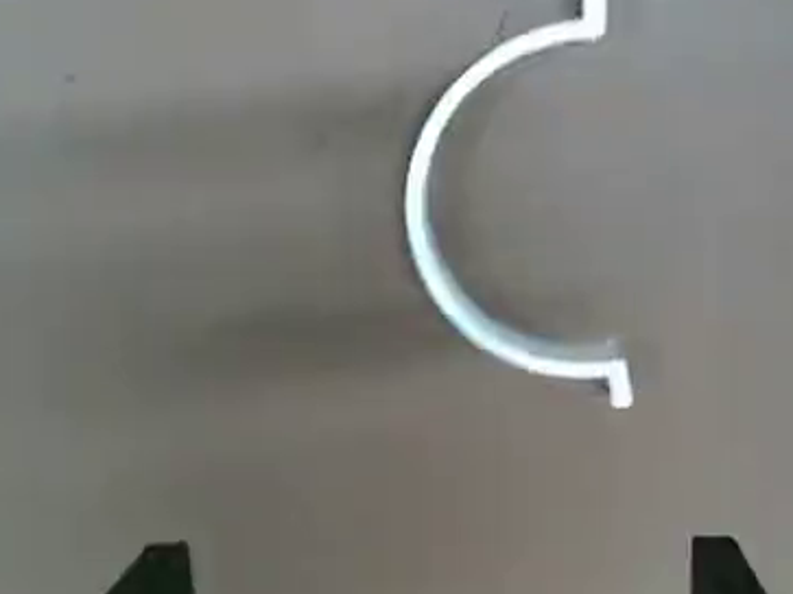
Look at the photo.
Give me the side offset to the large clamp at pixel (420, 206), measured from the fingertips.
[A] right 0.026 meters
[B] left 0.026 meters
[B] left 0.026 meters
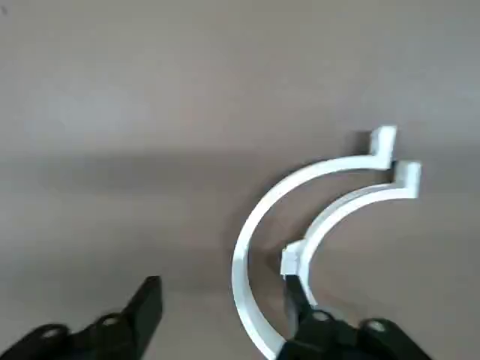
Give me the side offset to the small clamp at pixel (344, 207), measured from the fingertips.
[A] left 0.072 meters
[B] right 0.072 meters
[B] right 0.072 meters
